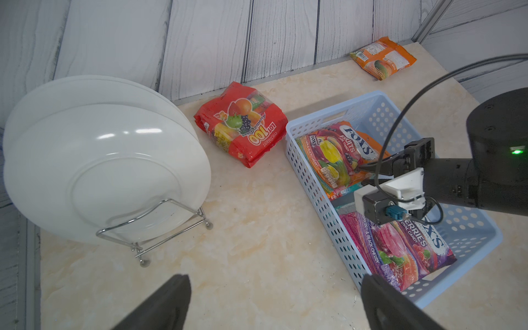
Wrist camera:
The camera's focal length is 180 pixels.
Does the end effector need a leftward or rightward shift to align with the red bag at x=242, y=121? Left.
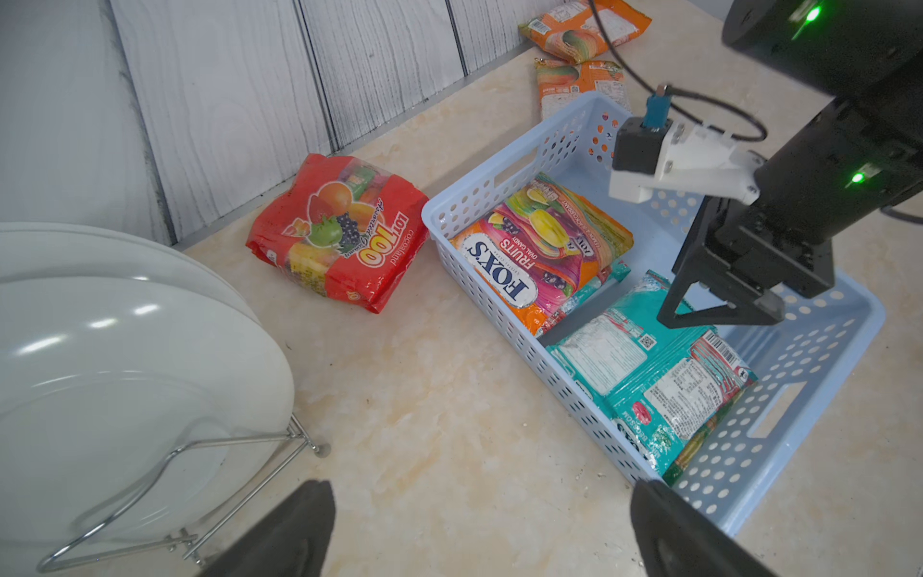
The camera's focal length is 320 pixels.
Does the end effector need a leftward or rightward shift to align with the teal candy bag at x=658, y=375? Right.
